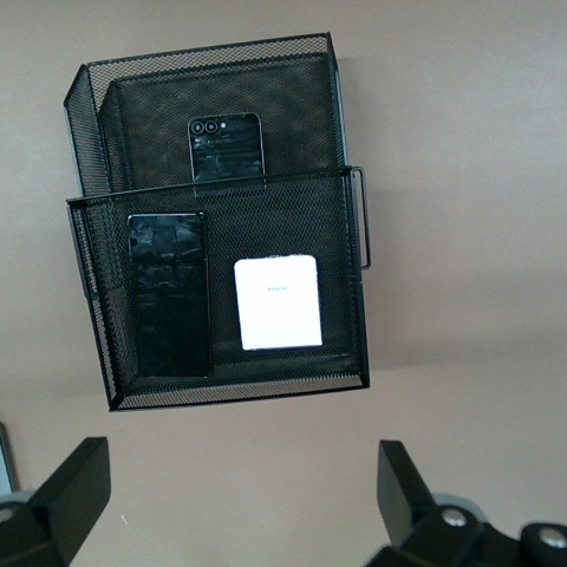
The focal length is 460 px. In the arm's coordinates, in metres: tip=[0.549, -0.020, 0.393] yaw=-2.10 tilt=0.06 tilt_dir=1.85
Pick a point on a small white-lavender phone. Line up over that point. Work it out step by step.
Small white-lavender phone: at (278, 302)
Going straight down, the gripper lands at: (275, 306)
Error right in the picture ≈ 0.003 m
Error up in the picture ≈ 0.003 m
Picture right, in the arm's axes = (cos(yaw), sin(yaw)) = (cos(-2.10), sin(-2.10)) = (-0.505, -0.863)
Picture up, in the arm's axes = (-sin(yaw), cos(yaw)) = (0.863, -0.505)
Move = error right × picture right + error up × picture up = 0.003 × (-0.505, -0.863) + 0.003 × (0.863, -0.505) = (0.001, -0.004) m
Target = tip + move = (0.549, -0.020) + (0.001, -0.004) = (0.550, -0.024) m
Distance to move = √(0.001² + (-0.004)²) = 0.004 m
Lined up before the move (within 0.02 m)? 0.004 < 0.02, so yes
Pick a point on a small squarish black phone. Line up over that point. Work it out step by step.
Small squarish black phone: at (226, 147)
Going straight down, the gripper lands at: (275, 306)
Error right in the picture ≈ -0.047 m
Error up in the picture ≈ 0.148 m
Picture right, in the arm's axes = (cos(yaw), sin(yaw)) = (cos(-2.10), sin(-2.10)) = (-0.505, -0.863)
Picture up, in the arm's axes = (-sin(yaw), cos(yaw)) = (0.863, -0.505)
Move = error right × picture right + error up × picture up = -0.047 × (-0.505, -0.863) + 0.148 × (0.863, -0.505) = (0.151, -0.034) m
Target = tip + move = (0.549, -0.020) + (0.151, -0.034) = (0.700, -0.054) m
Distance to move = √(0.151² + (-0.034)²) = 0.155 m
Lined up before the move (within 0.02 m)? 0.155 ≥ 0.02, so no
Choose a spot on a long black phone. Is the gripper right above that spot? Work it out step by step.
Long black phone: at (170, 294)
Going straight down, the gripper lands at: (275, 306)
Error right in the picture ≈ -0.096 m
Error up in the picture ≈ 0.010 m
Picture right, in the arm's axes = (cos(yaw), sin(yaw)) = (cos(-2.10), sin(-2.10)) = (-0.505, -0.863)
Picture up, in the arm's axes = (-sin(yaw), cos(yaw)) = (0.863, -0.505)
Move = error right × picture right + error up × picture up = -0.096 × (-0.505, -0.863) + 0.010 × (0.863, -0.505) = (0.057, 0.078) m
Target = tip + move = (0.549, -0.020) + (0.057, 0.078) = (0.606, 0.058) m
Distance to move = √(0.057² + 0.078²) = 0.097 m
Lined up (within 0.02 m)? 0.097 ≥ 0.02, so no
